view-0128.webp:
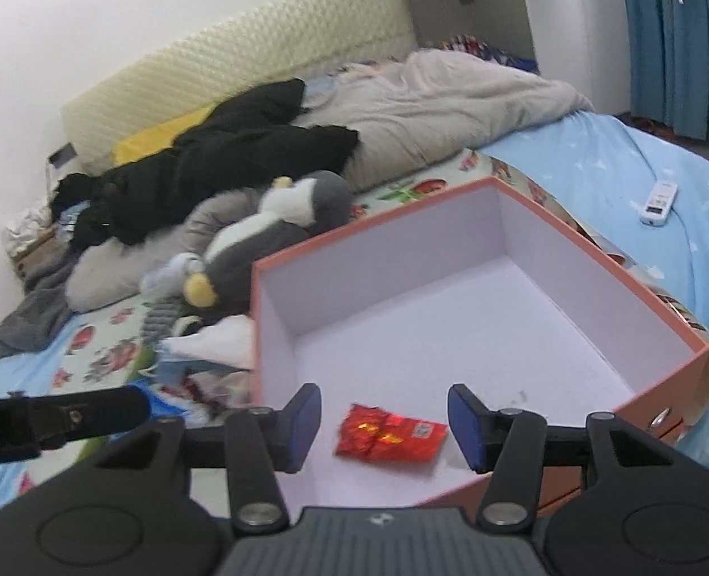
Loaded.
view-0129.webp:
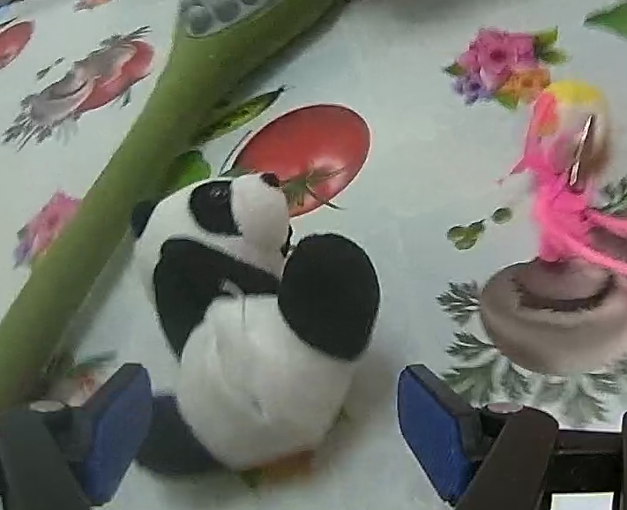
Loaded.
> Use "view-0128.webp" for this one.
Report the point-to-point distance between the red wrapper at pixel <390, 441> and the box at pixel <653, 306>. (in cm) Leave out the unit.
25.4
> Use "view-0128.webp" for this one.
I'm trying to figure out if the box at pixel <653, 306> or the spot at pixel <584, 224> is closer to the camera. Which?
box at pixel <653, 306>
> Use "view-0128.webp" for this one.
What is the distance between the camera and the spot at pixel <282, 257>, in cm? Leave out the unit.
48.3
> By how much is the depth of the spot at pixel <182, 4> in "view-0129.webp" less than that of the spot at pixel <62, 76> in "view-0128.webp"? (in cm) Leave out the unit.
124.4
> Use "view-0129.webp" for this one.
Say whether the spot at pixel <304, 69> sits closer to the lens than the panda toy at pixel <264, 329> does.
No.
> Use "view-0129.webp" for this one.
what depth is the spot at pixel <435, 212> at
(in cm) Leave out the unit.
25.9
